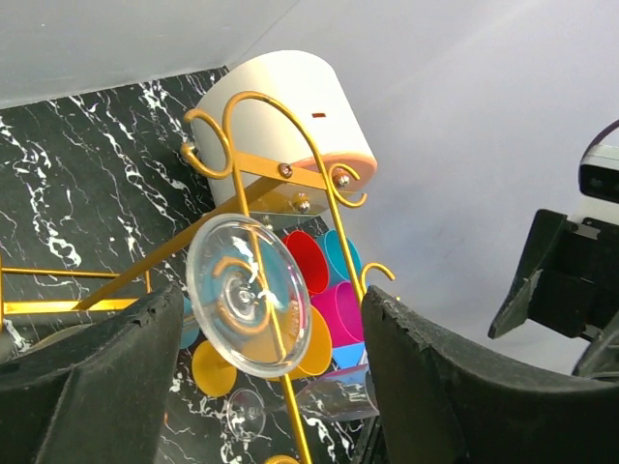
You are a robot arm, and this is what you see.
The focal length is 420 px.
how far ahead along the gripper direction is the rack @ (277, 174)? I'd say 9.6 centimetres.
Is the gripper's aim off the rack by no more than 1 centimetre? No.
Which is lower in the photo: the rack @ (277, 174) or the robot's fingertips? The robot's fingertips are lower in the photo.
